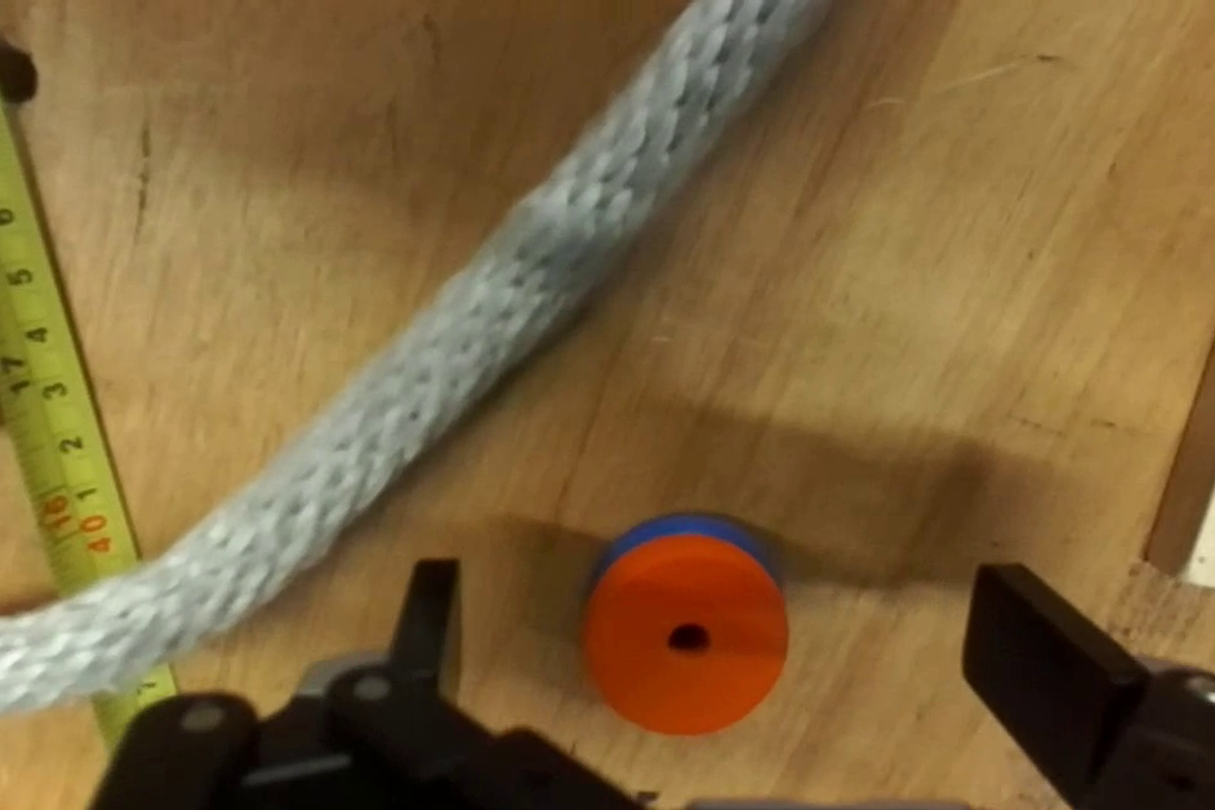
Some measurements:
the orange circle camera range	17.6 cm
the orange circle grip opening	3.8 cm
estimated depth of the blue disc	17.9 cm
